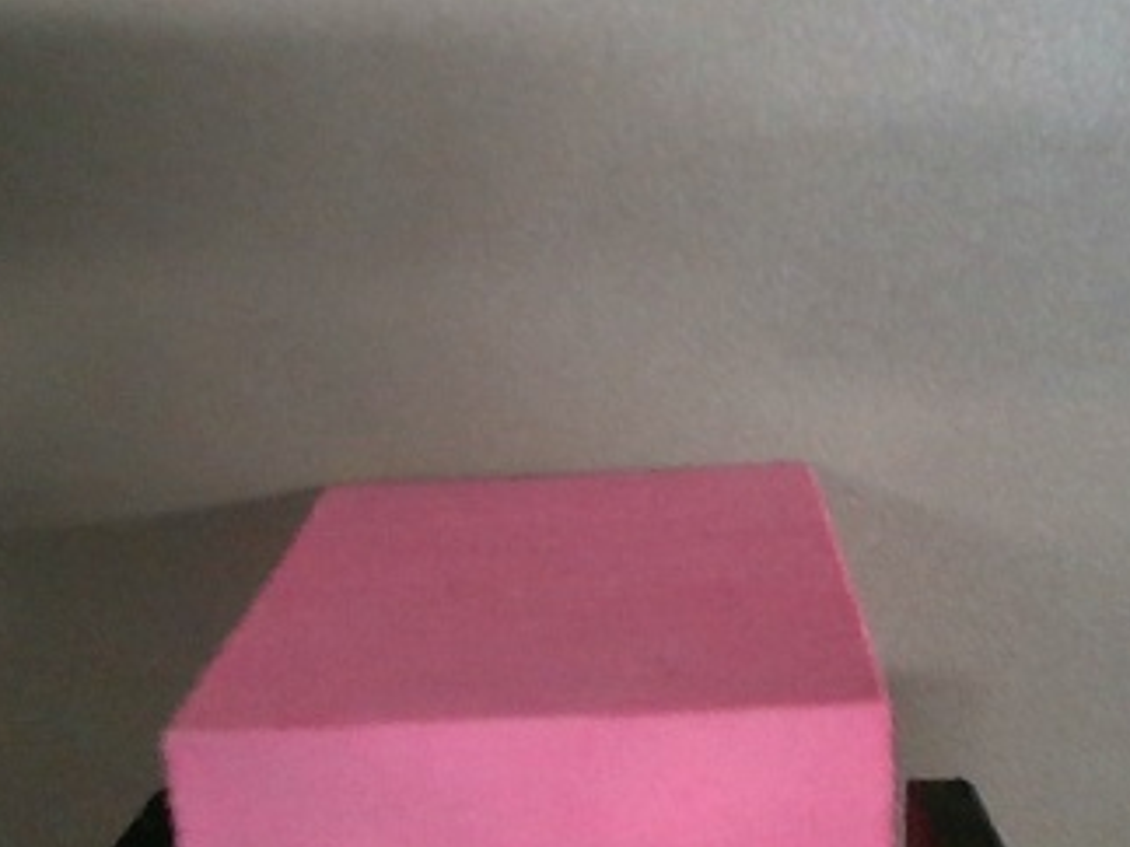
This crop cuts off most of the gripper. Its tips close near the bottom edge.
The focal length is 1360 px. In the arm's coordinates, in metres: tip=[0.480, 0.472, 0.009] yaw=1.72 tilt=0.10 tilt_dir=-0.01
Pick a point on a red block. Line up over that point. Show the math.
Red block: pixel (530, 764)
Where the gripper would land: (569, 817)
Gap right in the image ≈ 0.001 m
Gap up in the image ≈ 0.035 m
Image right, in the arm's axes = (cos(yaw), sin(yaw)) = (cos(1.72), sin(1.72)) = (-0.149, 0.989)
Image up, in the arm's axes = (-sin(yaw), cos(yaw)) = (-0.989, -0.149)
Move = gap right × image right + gap up × image up = 0.001 × (-0.149, 0.989) + 0.035 × (-0.989, -0.149) = (-0.035, -0.004) m
New position = tip + move = (0.480, 0.472) + (-0.035, -0.004) = (0.445, 0.468) m
Distance to move = √((-0.035)² + (-0.004)²) = 0.035 m
Lined up to begin with (within 0.02 m)? 0.035 ≥ 0.02, so no
